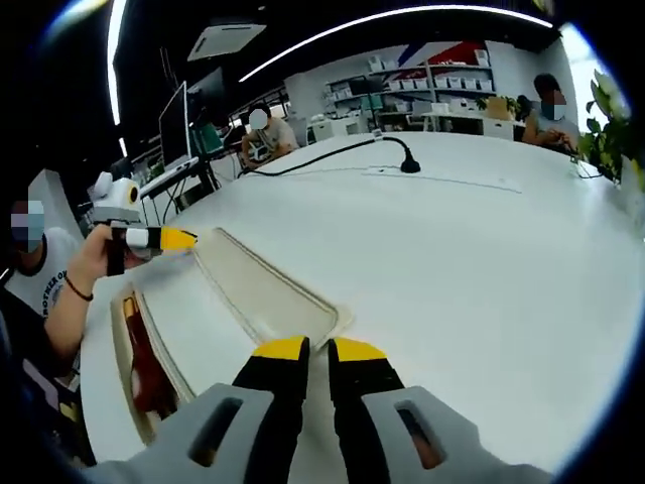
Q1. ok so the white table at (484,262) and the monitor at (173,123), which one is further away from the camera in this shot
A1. monitor

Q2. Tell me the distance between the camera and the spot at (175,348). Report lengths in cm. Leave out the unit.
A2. 13.3

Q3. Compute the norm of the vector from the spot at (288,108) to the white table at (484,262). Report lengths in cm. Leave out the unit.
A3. 602.3

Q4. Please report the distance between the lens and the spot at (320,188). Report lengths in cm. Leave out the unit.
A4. 35.4

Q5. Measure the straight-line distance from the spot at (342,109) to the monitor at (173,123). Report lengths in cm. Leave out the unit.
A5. 473.1

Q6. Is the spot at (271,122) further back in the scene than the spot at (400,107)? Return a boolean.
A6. false

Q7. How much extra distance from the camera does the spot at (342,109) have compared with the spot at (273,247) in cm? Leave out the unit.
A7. 400.0

